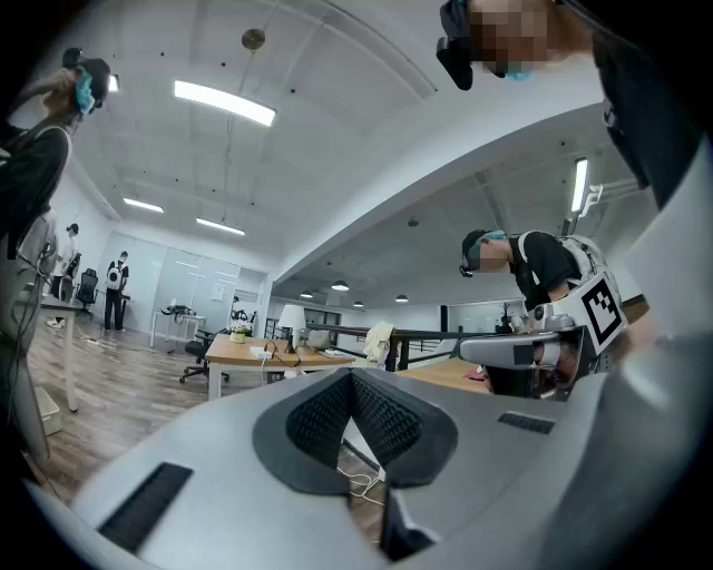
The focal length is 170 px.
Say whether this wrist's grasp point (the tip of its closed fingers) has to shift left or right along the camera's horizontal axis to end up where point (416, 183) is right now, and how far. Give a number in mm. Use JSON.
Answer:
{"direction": "right", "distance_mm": 513}

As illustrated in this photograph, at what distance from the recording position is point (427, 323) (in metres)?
6.192

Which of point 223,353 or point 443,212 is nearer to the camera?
point 223,353

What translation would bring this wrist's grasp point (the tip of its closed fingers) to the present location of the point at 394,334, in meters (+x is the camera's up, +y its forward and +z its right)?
(-0.292, 1.028, 0.277)

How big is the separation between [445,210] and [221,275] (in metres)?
5.631

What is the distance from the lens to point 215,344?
93.3cm

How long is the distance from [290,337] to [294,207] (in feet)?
11.849

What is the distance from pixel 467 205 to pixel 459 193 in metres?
0.368

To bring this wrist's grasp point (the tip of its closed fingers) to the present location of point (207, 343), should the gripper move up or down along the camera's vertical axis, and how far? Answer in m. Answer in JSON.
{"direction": "down", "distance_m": 0.659}

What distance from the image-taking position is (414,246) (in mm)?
3979

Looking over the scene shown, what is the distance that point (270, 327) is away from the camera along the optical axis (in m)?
4.957

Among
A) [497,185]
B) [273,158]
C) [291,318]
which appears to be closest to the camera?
[291,318]

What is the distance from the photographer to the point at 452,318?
5845mm

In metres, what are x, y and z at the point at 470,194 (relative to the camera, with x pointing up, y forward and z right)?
(1.552, 2.310, 1.971)

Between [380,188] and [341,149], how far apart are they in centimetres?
148.2

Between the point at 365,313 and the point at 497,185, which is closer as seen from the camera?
the point at 497,185

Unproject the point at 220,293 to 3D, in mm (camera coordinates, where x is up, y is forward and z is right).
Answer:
(-214, 3887, -3674)

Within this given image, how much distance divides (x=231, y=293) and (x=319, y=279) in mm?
3303

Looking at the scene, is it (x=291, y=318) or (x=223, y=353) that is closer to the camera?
(x=223, y=353)

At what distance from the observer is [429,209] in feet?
9.075

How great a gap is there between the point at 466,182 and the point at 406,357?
275.5cm

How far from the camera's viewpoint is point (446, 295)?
210.57 inches

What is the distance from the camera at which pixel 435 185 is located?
1.225 m

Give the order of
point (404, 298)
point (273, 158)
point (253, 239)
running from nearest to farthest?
point (273, 158) → point (253, 239) → point (404, 298)

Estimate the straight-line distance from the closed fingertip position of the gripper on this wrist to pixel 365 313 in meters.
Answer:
6.736

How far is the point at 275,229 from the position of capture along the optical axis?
15.518ft

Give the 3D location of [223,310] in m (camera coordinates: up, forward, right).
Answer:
(-0.671, 3.889, -3.571)
